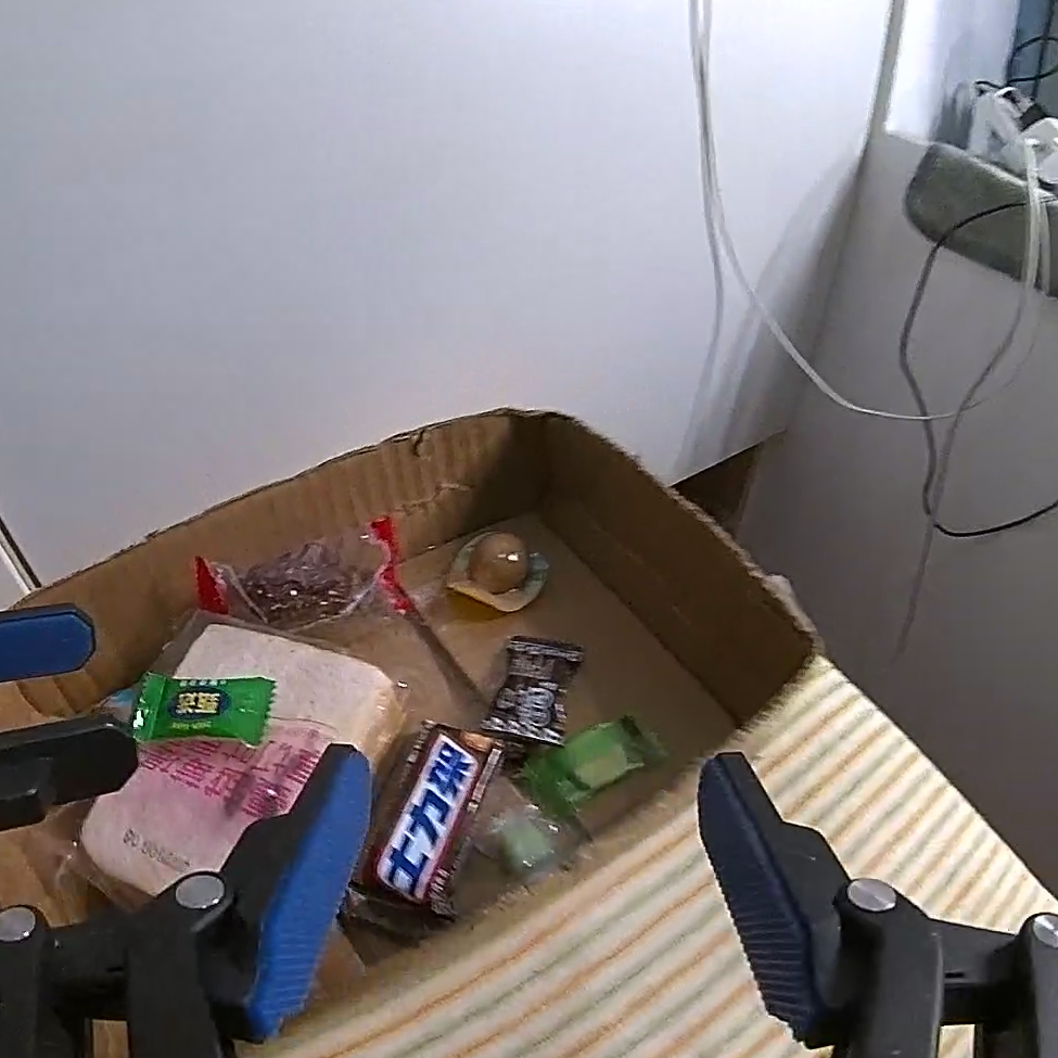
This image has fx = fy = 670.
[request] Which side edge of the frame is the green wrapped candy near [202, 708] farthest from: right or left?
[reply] right
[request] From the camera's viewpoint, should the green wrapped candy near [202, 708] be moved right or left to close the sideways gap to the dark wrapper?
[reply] right
